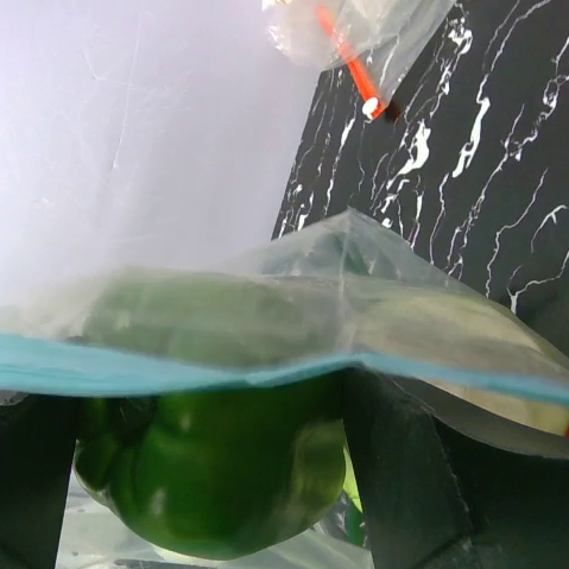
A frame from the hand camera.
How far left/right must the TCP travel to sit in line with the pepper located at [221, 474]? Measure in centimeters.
0.2 centimetres to the right

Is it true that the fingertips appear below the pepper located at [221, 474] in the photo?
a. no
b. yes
a

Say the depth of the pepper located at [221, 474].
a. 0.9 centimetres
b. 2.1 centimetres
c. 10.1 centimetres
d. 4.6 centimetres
c

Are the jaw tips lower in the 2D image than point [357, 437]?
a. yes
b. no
b

